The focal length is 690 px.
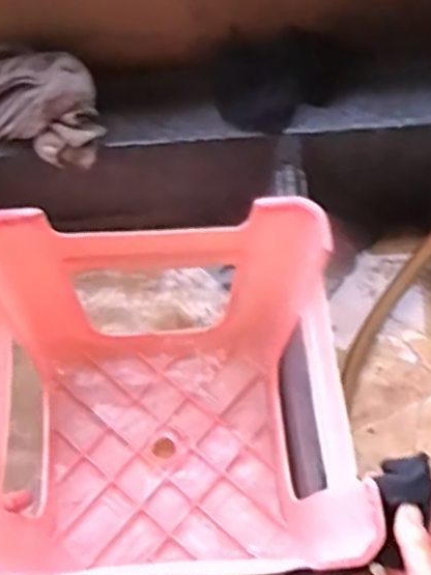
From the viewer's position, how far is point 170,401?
0.746 metres

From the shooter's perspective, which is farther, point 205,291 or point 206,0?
point 205,291

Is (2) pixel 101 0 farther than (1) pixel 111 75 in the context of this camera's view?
No

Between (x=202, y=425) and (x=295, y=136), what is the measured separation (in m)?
0.319

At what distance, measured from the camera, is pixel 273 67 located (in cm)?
70.9

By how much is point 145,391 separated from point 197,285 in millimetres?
135

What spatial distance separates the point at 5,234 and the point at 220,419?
1.030ft

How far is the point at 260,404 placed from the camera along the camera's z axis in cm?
75.6

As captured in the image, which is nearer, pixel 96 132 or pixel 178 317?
pixel 96 132

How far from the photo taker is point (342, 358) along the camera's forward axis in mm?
805

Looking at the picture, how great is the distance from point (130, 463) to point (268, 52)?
44.8cm

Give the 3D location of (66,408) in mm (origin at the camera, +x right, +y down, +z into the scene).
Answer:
(-160, 131, 735)

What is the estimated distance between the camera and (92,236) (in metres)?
0.611

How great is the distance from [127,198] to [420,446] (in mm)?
435

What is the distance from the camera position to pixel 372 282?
2.733 feet

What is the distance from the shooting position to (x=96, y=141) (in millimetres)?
680

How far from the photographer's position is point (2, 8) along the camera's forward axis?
635 millimetres

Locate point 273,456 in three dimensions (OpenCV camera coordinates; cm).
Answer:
(6.0, 17.7, 72.5)

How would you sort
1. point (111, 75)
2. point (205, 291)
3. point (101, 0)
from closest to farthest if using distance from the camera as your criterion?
1. point (101, 0)
2. point (111, 75)
3. point (205, 291)

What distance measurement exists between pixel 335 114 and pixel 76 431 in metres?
0.427

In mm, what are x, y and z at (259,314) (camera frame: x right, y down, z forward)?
(47, 29, 752)

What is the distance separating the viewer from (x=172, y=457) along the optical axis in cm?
72.4

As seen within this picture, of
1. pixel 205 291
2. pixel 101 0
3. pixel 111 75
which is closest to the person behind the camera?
pixel 101 0
